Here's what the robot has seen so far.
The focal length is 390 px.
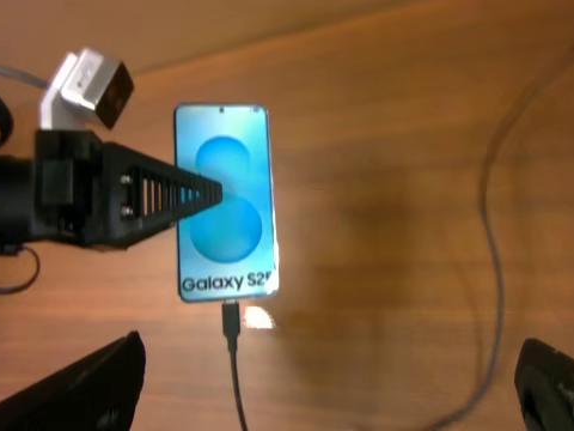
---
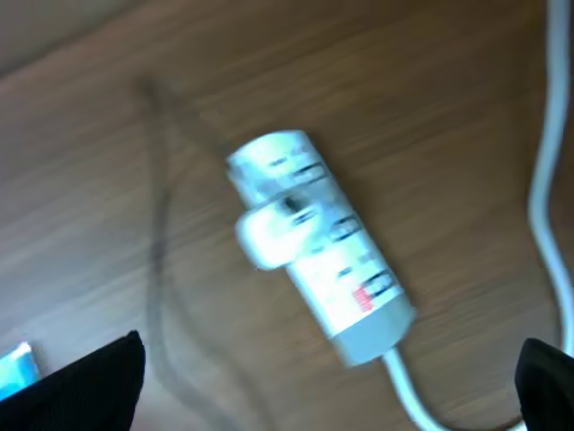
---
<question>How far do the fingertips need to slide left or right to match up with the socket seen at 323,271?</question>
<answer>Left: 0.6 centimetres</answer>
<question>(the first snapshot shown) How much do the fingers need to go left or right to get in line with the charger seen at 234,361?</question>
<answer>Left: 10.0 centimetres</answer>
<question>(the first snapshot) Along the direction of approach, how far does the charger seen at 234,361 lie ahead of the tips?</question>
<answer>23.1 centimetres</answer>
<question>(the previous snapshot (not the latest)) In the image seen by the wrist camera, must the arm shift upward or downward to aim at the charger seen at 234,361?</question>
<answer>Down</answer>
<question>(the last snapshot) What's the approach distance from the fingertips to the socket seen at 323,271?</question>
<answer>19.4 centimetres</answer>
